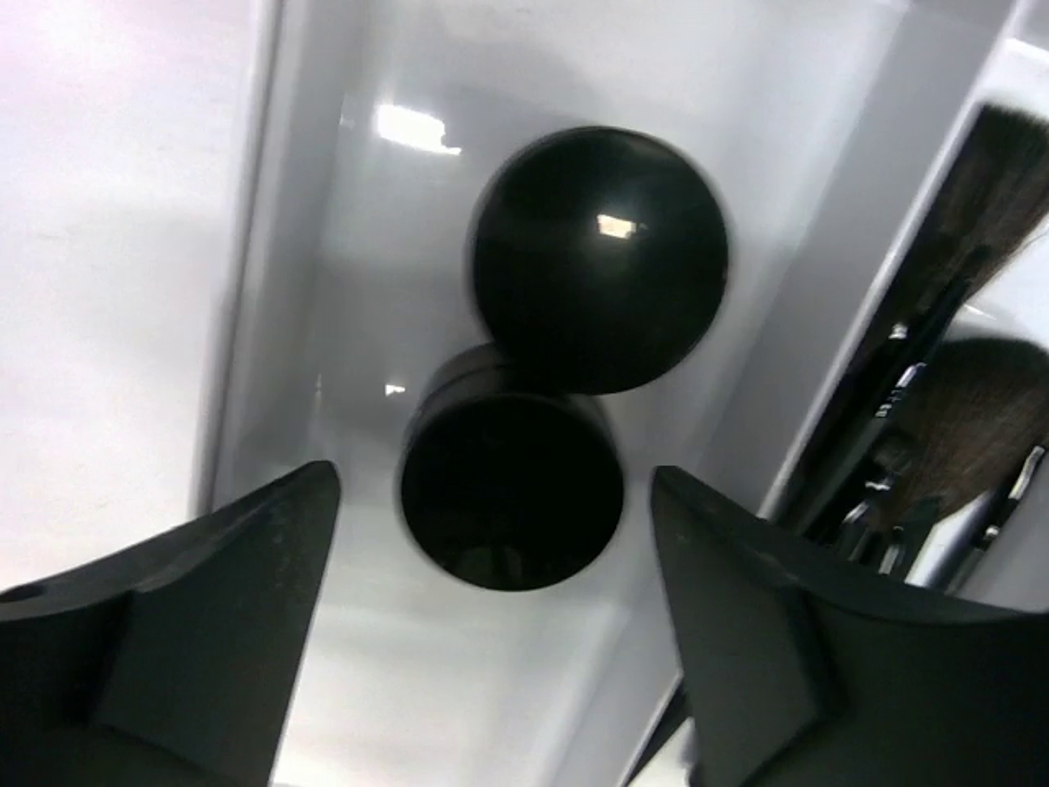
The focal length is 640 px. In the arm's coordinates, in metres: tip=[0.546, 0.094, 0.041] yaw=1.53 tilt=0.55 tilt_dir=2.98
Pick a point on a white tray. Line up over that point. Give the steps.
White tray: pixel (312, 246)
Where the gripper would land: (494, 477)
Offset right in the picture ≈ -0.037 m
Offset up in the picture ≈ 0.053 m
Picture right, in the arm's axes = (cos(yaw), sin(yaw)) = (cos(1.53), sin(1.53)) = (0.041, 0.999)
Picture up, in the arm's axes = (-sin(yaw), cos(yaw)) = (-0.999, 0.041)
Move = offset right * picture right + offset up * picture up = -0.037 * (0.041, 0.999) + 0.053 * (-0.999, 0.041) = (-0.054, -0.035) m
New position = tip + move = (0.546, 0.094) + (-0.054, -0.035) = (0.492, 0.059) m
Distance to move = sqrt((-0.054)^2 + (-0.035)^2) = 0.064 m
Lined up already (within 0.02 m)? 0.064 >= 0.02, so no
